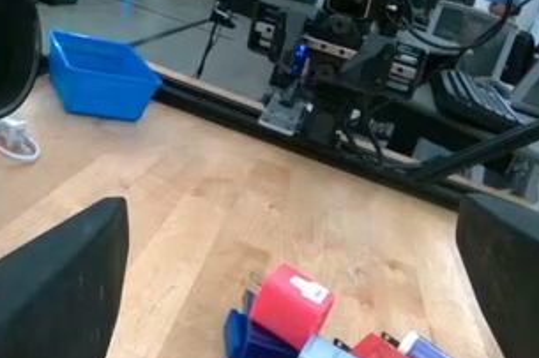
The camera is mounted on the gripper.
**In the real world, how wide is the red cube seen at (x=294, y=302)?
A: 2 cm B: 4 cm**
B

**camera to the red cube seen at (x=294, y=302) distance pls
A: 47 cm B: 33 cm**
B

